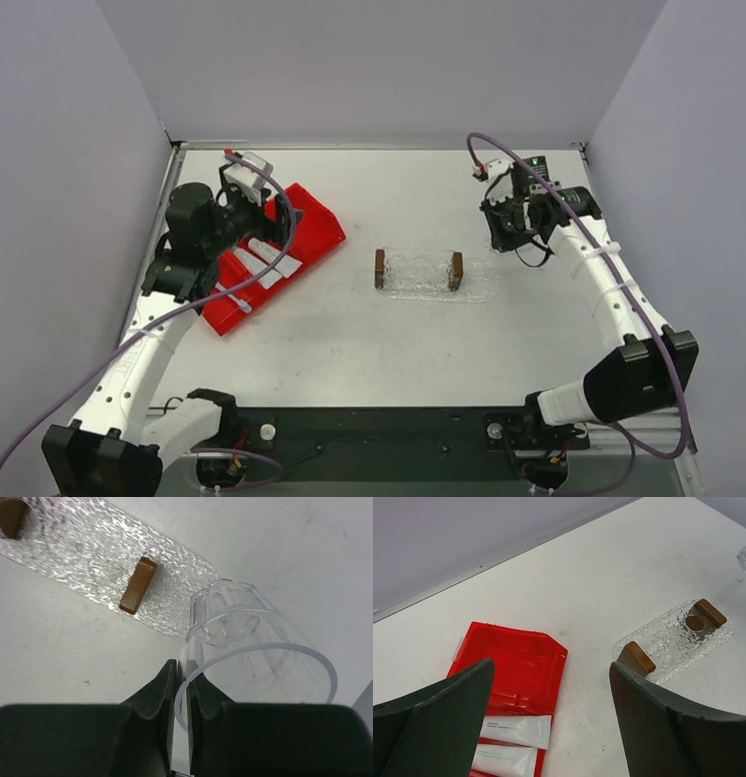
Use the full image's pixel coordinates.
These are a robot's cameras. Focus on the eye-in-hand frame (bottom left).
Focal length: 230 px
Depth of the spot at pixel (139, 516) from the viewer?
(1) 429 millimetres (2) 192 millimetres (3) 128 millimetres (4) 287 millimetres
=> 4
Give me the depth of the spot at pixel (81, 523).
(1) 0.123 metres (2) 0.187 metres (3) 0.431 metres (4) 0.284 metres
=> 4
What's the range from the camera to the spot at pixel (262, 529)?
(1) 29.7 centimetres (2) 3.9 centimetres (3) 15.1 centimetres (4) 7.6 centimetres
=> 1
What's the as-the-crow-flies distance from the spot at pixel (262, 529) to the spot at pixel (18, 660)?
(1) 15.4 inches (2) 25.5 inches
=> 1
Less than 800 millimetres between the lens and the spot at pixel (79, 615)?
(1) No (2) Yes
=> 2
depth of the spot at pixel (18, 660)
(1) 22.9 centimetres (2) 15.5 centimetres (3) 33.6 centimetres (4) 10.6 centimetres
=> 3
